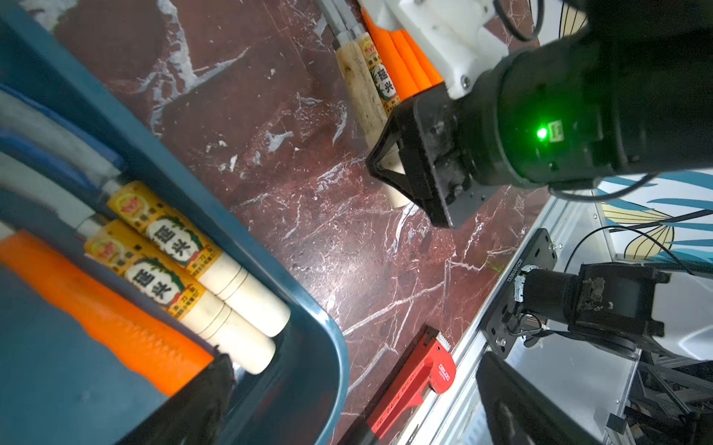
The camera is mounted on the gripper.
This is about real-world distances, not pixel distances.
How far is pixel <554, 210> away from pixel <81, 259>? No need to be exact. It comes to 23 in.
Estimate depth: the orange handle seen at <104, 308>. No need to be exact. I'd say 5 in.
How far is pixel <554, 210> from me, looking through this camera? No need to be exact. 17 in from the camera.
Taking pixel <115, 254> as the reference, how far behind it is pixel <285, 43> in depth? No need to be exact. My estimate is 3 in.
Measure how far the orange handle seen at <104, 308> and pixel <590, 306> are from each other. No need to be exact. I'd say 17 in.
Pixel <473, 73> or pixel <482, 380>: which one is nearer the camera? Pixel <482, 380> is nearer the lens.
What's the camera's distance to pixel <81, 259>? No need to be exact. It's about 6 in away.
